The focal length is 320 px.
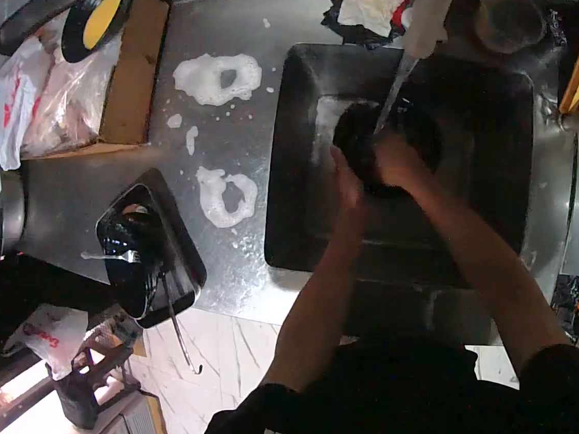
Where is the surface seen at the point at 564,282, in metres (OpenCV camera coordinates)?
(0.835, 0.196, 0.679)

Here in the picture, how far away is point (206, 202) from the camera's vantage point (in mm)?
567

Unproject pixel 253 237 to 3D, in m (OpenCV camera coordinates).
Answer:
(-0.063, 0.035, 0.554)

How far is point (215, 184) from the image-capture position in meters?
0.561

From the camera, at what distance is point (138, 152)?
600 mm

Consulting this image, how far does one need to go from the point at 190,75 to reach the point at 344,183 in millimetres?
367

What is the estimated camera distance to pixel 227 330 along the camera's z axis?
1495 millimetres

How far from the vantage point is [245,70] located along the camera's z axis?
52.5 centimetres

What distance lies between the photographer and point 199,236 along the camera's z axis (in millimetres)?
580

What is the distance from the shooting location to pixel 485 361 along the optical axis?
45.7cm

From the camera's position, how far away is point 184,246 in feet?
1.897

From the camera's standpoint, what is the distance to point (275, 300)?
0.556 meters

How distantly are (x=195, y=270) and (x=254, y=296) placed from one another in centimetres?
12.4

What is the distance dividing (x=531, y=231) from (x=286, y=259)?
0.605 m

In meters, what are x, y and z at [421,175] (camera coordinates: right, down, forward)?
(0.212, -0.069, 0.475)

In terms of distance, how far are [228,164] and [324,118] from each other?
1.267 feet
